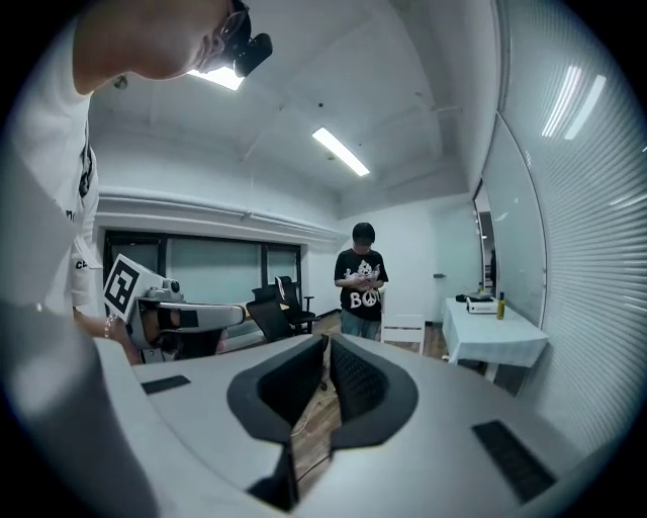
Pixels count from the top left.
Given 1.4 meters, is the spot at pixel (393,310) nearer the camera than that? Return a boolean. -> False
Range to the spot at pixel (359,253) (meters)? Roughly is fine. -> About 1.3 meters.
Does the spot at pixel (280,240) sit beyond the 2.2 meters mark from the camera? Return a boolean. -> True
Quick one: the spot at pixel (264,303) nearer the lens than the spot at pixel (449,249)? Return a boolean. -> True
Work out how far the spot at pixel (264,303) is from the spot at pixel (358,317). Answer in meters. Roughly is fine. -> About 1.1 meters.
How far is it from the spot at pixel (426,321) over to the spot at pixel (449,249) (meters)? Roughly is fine. -> About 1.4 meters.
Can you tell how far the spot at pixel (358,317) is from the camera (meters)? Roughly is fine. -> About 1.2 meters.
